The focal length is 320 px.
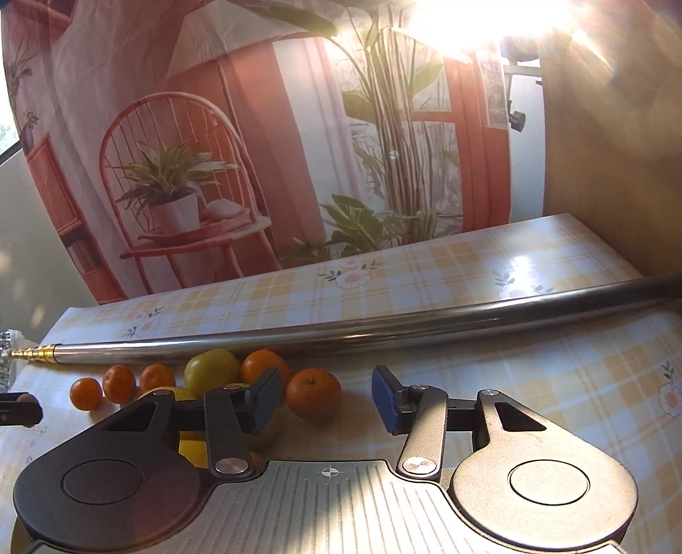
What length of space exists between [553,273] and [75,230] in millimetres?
1081

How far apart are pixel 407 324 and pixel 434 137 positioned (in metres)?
0.411

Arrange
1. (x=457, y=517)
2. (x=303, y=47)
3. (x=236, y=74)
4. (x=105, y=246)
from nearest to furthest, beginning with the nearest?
1. (x=457, y=517)
2. (x=303, y=47)
3. (x=236, y=74)
4. (x=105, y=246)

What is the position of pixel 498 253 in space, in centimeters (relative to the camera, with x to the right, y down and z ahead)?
(18.9, -4.9, 31.2)

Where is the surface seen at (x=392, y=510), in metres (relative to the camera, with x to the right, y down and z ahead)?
(0.011, 0.037, 0.046)

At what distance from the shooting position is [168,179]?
1.979 ft

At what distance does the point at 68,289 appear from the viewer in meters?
0.979

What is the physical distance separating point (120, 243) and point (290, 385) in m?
0.779

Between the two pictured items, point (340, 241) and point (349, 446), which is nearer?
point (349, 446)

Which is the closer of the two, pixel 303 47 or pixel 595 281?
pixel 595 281

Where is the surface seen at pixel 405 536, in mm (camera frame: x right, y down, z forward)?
(13, 38, 40)

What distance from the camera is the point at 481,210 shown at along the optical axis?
54.3 centimetres

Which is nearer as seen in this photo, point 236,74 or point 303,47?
point 303,47

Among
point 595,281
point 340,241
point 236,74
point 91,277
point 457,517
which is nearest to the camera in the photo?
point 457,517

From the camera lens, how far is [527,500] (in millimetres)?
41

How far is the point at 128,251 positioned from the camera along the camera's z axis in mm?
743

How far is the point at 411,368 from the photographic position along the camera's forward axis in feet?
0.738

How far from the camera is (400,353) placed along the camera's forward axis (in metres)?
0.238

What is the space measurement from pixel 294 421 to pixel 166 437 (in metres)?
0.159

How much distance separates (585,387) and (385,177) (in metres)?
0.492

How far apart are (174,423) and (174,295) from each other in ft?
1.252

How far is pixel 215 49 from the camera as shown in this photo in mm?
420

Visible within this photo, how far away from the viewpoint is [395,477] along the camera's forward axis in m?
0.054
